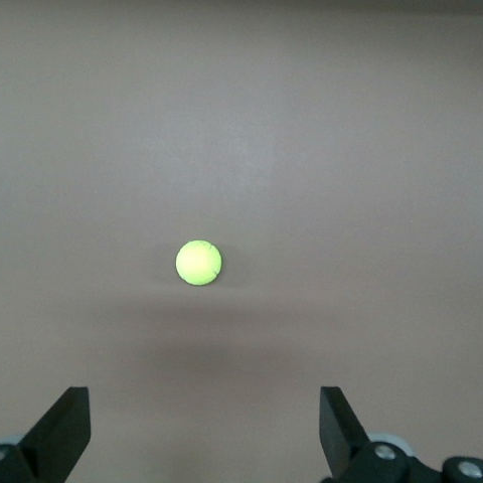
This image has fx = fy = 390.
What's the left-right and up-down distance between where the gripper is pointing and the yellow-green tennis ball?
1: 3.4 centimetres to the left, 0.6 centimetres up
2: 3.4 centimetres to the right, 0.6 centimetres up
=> 1
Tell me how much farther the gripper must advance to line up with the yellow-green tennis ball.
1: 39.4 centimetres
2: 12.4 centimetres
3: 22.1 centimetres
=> 1
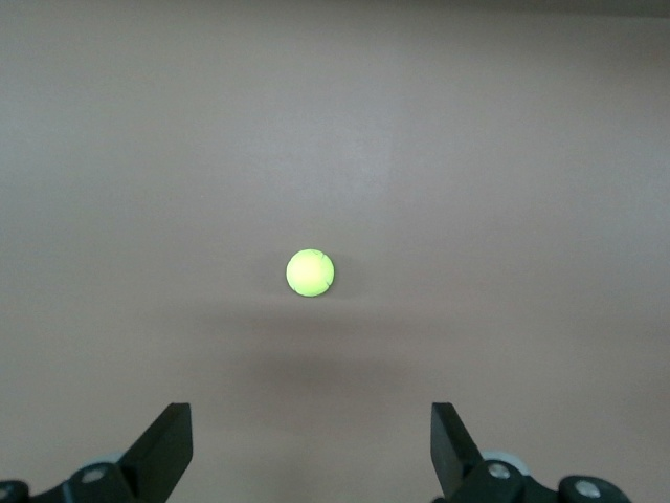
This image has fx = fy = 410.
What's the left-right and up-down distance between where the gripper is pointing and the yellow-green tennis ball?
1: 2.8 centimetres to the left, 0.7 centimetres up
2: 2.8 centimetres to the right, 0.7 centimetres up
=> 1
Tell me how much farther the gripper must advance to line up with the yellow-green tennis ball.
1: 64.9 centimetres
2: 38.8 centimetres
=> 2
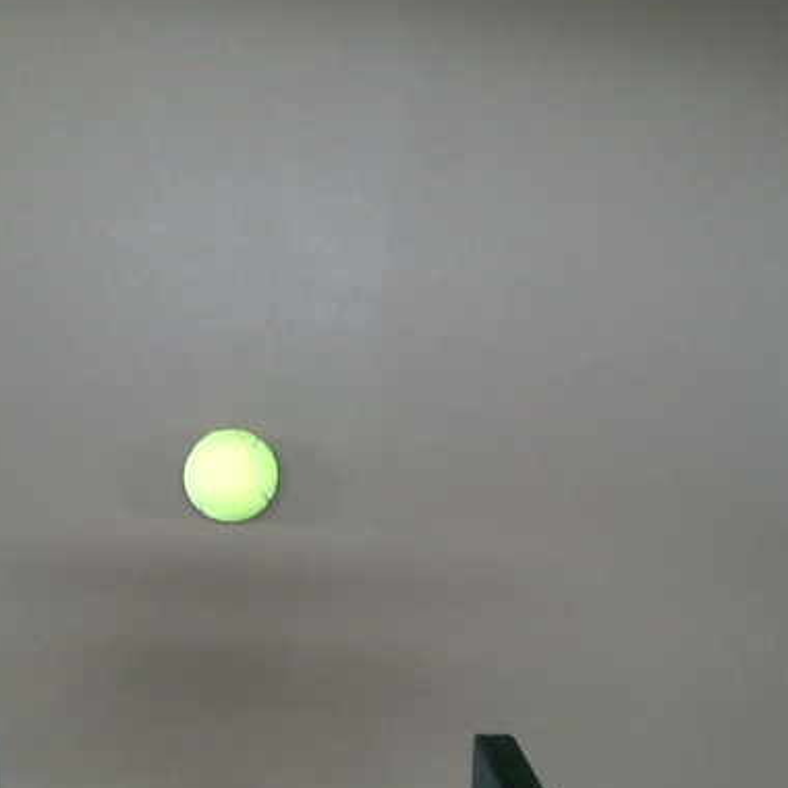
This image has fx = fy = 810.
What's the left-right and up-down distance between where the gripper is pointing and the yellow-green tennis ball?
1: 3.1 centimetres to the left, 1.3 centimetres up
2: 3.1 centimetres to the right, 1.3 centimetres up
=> 1
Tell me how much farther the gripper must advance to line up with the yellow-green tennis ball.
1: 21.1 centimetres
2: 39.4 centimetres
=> 2
